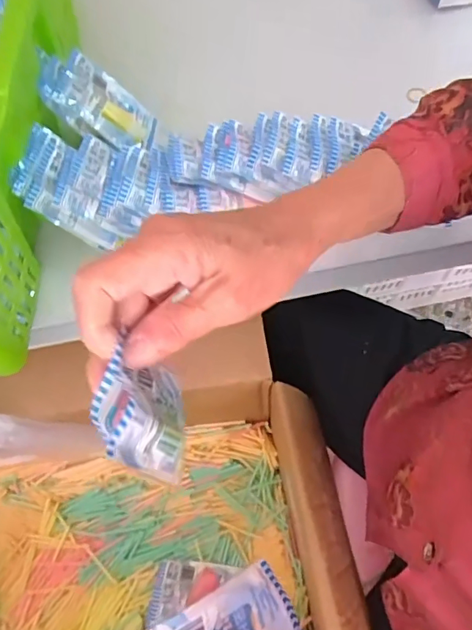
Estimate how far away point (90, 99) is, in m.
0.444
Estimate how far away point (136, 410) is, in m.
0.229
